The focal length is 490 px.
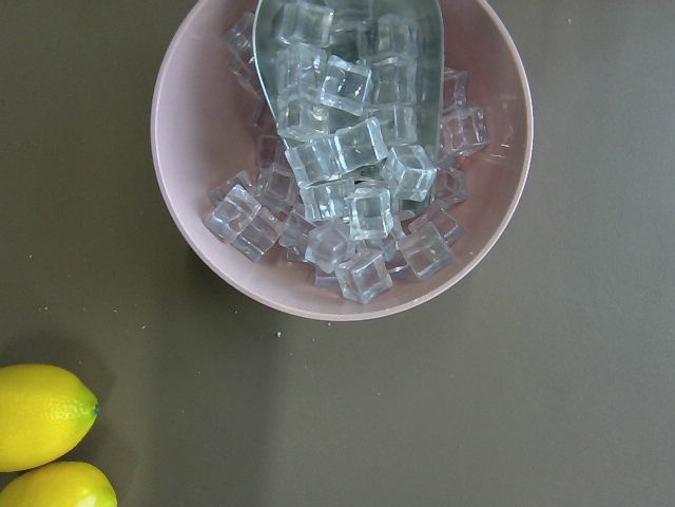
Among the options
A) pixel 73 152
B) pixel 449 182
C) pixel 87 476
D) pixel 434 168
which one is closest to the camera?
pixel 434 168

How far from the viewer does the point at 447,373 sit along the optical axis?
1.174 ft

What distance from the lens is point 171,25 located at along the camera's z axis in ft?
1.158

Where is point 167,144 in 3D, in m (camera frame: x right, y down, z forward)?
(-0.093, -0.059, 0.266)

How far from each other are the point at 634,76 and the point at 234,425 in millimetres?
385

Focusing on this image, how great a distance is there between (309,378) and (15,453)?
0.193 meters

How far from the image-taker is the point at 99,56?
0.354m

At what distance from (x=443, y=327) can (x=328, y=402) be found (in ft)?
0.332

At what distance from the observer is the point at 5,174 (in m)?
0.358

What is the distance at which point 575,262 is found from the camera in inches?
13.90

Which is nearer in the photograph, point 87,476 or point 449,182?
point 449,182

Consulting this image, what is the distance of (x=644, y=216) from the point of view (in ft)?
1.152

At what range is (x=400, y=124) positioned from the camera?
0.267m

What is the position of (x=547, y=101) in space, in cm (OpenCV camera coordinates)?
(15.0, -10.8, 35.0)

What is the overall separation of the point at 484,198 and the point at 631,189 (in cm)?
13.9

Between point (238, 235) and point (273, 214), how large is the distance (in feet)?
0.085

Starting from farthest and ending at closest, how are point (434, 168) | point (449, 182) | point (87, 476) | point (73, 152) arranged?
point (73, 152) → point (87, 476) → point (449, 182) → point (434, 168)

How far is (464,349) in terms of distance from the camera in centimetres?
35.7

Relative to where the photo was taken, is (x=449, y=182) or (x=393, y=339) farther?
(x=393, y=339)

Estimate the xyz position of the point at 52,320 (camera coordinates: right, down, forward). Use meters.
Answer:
(-0.213, 0.051, 0.361)

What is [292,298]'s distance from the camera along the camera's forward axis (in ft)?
0.898

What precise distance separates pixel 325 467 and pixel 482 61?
295mm
